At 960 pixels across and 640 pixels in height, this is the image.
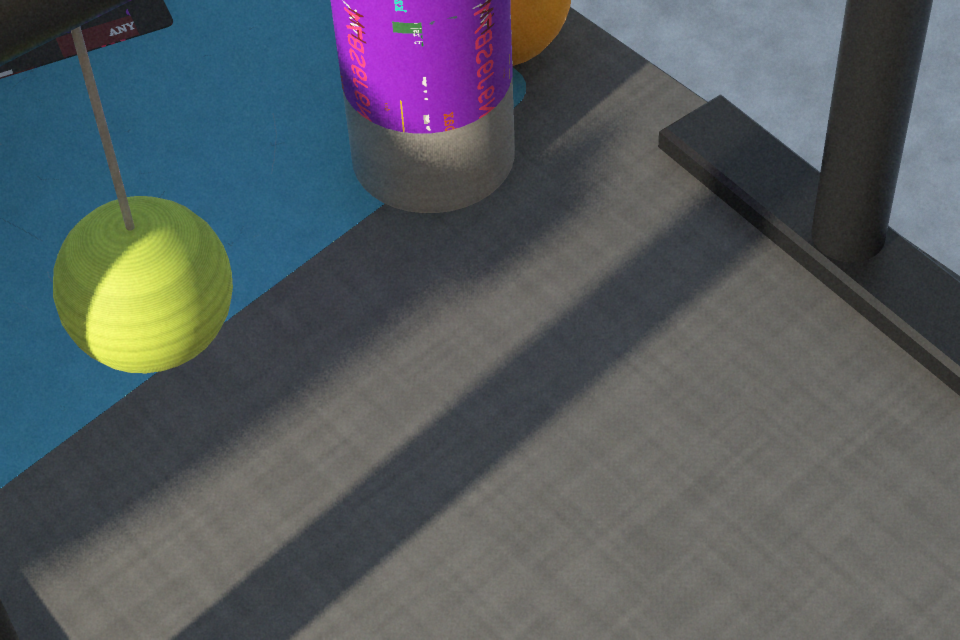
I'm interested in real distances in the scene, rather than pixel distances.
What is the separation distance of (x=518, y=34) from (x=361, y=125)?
0.073m

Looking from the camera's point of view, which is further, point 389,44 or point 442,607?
point 389,44

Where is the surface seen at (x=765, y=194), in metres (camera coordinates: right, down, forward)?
(0.099, -0.044, 0.637)

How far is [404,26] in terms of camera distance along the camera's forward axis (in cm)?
58.5

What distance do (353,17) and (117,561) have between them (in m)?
0.188

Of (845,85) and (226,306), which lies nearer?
(226,306)

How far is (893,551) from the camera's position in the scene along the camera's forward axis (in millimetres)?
558

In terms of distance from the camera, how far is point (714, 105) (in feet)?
2.185

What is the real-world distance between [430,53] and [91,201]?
149 mm

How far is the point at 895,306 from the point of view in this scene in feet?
1.979

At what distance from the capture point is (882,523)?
22.22 inches

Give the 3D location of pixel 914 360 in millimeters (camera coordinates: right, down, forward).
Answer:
(143, 13, 604)

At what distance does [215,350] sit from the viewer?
618 millimetres

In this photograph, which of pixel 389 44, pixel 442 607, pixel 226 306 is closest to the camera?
pixel 226 306

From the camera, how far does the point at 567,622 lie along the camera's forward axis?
0.547 metres

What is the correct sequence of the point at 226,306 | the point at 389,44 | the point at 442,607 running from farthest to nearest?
the point at 389,44, the point at 442,607, the point at 226,306

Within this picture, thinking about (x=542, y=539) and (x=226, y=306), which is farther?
(x=542, y=539)

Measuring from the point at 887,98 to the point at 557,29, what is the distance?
161mm

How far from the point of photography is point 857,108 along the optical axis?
22.18 inches

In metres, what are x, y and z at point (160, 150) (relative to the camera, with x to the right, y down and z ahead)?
(-0.118, -0.063, 0.679)

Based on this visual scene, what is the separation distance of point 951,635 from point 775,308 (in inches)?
5.19

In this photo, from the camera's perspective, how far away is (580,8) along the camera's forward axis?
209.6 cm

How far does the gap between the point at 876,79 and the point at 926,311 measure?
0.294ft
